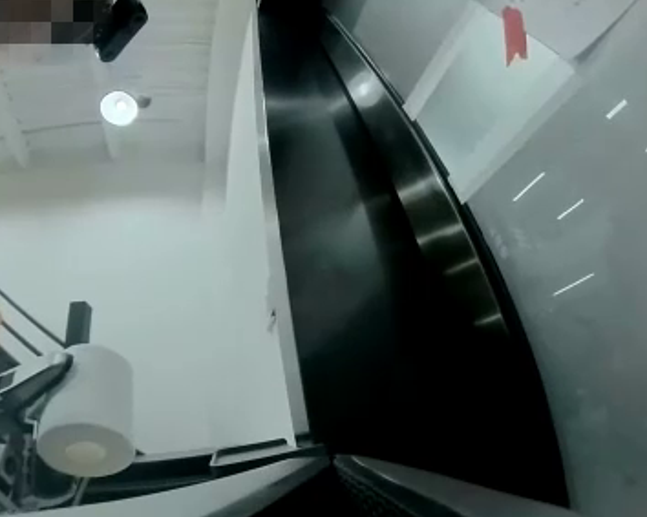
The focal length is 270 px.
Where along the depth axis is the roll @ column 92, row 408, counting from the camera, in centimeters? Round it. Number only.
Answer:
17
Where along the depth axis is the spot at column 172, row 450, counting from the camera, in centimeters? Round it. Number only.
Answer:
242
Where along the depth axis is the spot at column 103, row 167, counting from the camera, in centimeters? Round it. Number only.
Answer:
452
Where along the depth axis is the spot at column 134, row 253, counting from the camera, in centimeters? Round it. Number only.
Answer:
369
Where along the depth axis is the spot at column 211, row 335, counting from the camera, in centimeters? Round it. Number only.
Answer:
326
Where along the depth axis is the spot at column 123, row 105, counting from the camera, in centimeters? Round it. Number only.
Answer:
354
